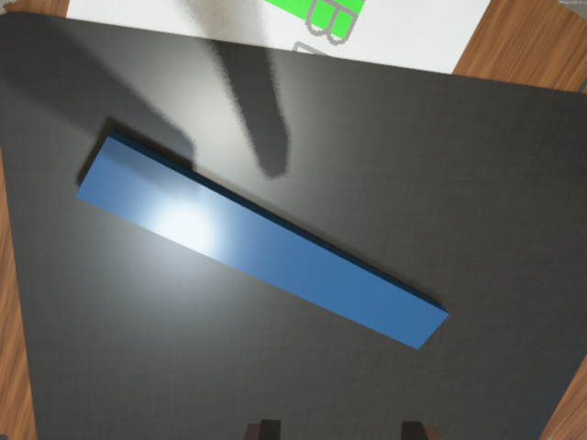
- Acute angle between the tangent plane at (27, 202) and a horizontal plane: 0 deg
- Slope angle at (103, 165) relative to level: 0 deg
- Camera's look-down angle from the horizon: 60 deg
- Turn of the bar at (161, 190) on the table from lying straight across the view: 35 deg
